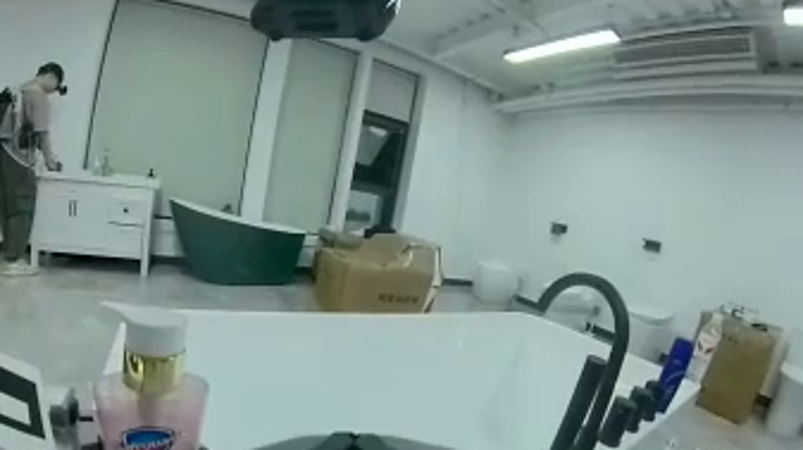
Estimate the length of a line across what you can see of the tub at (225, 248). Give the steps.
True size ≈ 106.8 cm
Edges: (180, 237), (296, 266)
Apparent size = sqrt((296 - 180)^2 + (266 - 237)^2) = 120 px
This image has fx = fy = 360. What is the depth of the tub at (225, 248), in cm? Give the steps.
Distance = focal length * true size / apparent size = 360 * 106.8 / 120 = 320.4 cm
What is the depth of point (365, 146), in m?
4.13
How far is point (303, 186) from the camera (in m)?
3.89
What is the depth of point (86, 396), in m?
1.22
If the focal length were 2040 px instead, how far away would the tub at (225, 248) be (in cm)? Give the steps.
Distance = focal length * true size / apparent size = 2040 * 106.8 / 120 = 1815.6 cm
